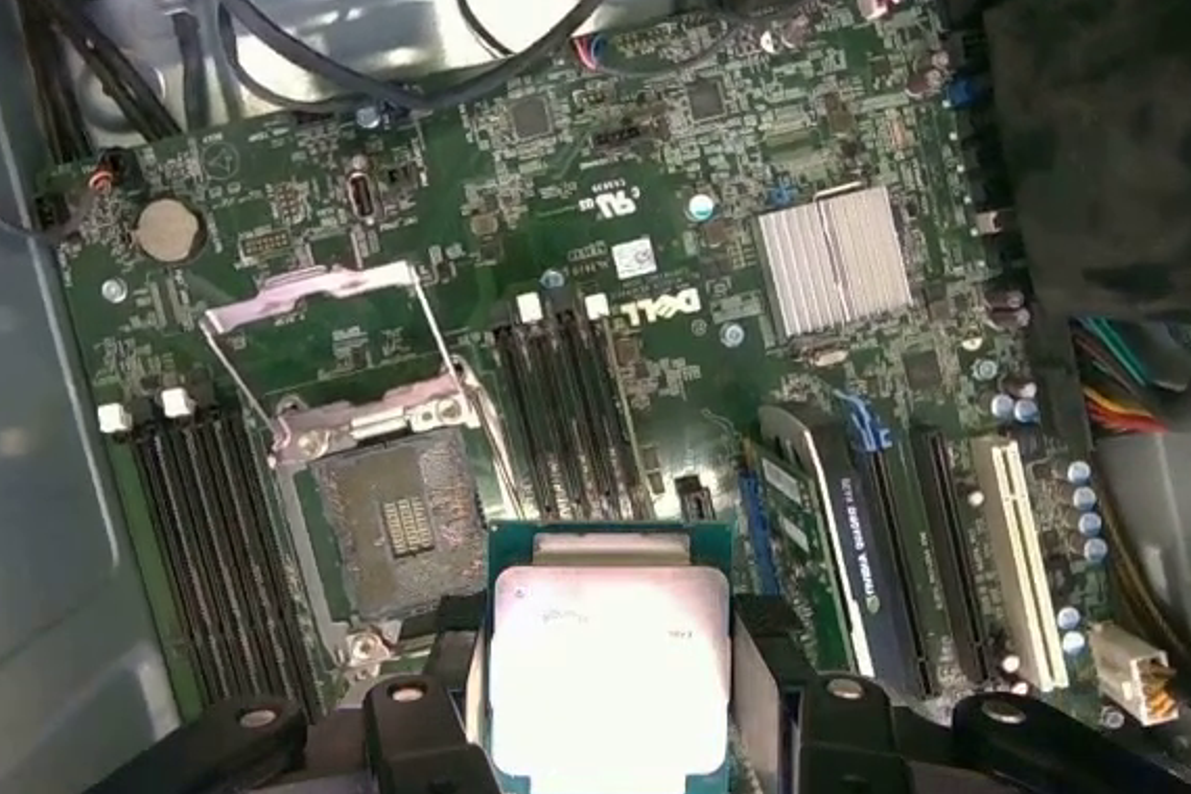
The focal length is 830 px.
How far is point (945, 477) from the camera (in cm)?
27.7
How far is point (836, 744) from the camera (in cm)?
9.2
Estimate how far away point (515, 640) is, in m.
0.139
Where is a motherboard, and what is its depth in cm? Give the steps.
Pixel: (713, 293)
Endpoints: (129, 533), (1027, 346)
Size in the image = √((1027 − 129)² + (533 − 346)²) = 917 px
Actual size ≈ 31.4 cm
Depth = focal length × actual size / size in the image = 830 × 31.4 / 917 = 28.4 cm
